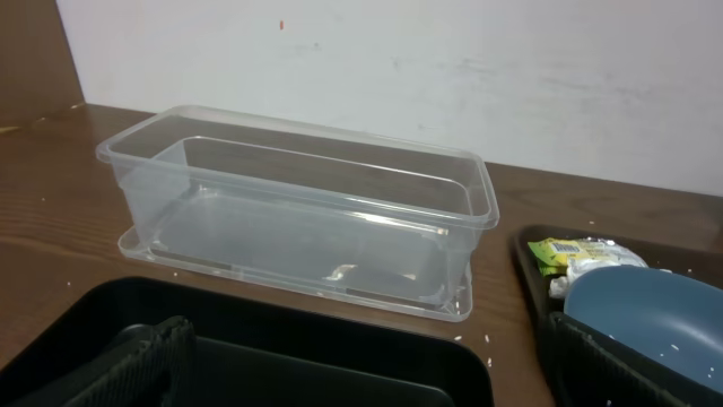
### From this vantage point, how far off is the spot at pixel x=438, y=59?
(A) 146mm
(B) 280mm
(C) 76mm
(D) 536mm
(D) 536mm

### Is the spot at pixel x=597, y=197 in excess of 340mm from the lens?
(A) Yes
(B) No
(A) Yes

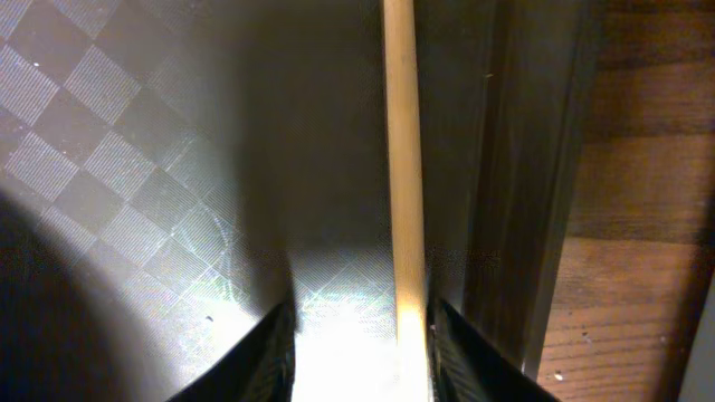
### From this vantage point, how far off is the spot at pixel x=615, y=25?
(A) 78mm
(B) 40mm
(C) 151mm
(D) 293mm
(A) 78mm

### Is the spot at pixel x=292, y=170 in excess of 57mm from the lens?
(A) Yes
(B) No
(A) Yes

